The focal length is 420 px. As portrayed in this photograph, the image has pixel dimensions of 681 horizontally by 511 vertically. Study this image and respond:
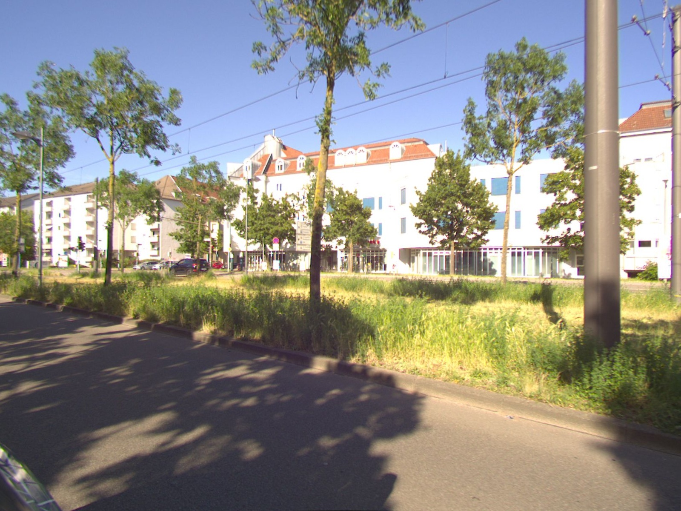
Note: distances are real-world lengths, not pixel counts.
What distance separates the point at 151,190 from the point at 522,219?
1302 inches

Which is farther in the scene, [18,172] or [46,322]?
[18,172]

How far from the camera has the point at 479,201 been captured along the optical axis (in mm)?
32084

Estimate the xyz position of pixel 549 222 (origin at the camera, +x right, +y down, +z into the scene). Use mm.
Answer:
(14542, -2231, 29204)

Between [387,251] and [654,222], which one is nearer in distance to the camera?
[654,222]

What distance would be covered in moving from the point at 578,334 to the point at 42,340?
983cm

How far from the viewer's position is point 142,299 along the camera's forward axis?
1024cm

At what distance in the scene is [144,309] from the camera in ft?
32.1

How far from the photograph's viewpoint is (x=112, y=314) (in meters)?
10.5

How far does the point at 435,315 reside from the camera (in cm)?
613

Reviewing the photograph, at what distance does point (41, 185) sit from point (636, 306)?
23.1m

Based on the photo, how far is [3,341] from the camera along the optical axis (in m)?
8.08

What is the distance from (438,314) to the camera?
5983 millimetres

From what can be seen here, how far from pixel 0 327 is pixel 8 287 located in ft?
30.5

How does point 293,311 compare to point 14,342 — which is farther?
point 14,342

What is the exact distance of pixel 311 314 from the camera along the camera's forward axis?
8.08 meters

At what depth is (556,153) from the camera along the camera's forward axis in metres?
14.5

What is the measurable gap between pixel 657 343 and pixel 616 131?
4093mm

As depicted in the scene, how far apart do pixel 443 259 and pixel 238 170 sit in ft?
121

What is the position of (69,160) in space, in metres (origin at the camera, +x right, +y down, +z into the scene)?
(-12.42, -4.24, 19.70)

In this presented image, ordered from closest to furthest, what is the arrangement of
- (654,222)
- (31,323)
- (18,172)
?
1. (31,323)
2. (18,172)
3. (654,222)

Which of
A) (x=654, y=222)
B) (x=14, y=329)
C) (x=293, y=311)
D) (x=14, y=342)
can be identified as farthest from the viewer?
(x=654, y=222)

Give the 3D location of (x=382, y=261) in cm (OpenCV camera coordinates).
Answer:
(541, 79, 5400)
